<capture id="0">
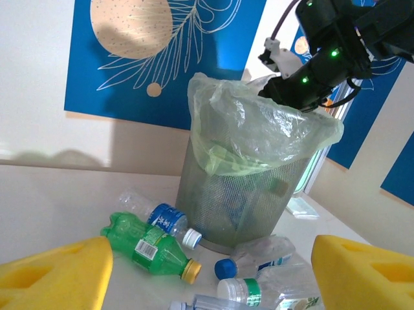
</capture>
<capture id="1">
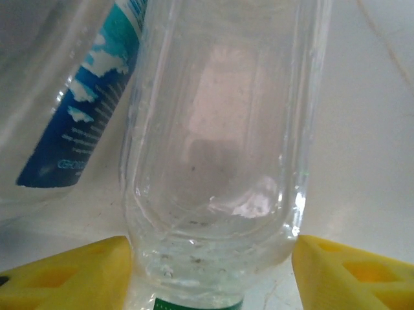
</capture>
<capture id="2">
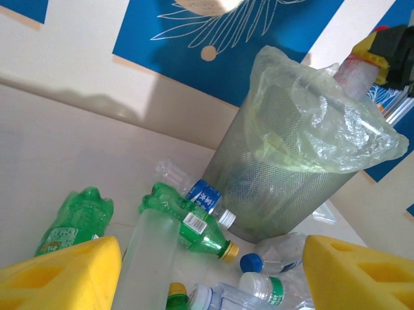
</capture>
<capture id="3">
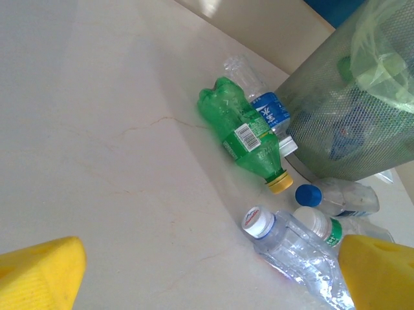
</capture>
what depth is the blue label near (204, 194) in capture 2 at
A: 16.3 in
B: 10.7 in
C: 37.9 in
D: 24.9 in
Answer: A: 16.3 in
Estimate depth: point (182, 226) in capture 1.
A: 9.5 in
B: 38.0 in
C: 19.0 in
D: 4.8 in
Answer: D: 4.8 in
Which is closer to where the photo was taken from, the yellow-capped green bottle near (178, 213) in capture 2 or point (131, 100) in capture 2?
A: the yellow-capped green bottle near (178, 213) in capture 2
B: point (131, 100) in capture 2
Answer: A: the yellow-capped green bottle near (178, 213) in capture 2
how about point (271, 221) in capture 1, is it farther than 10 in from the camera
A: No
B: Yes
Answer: A: No
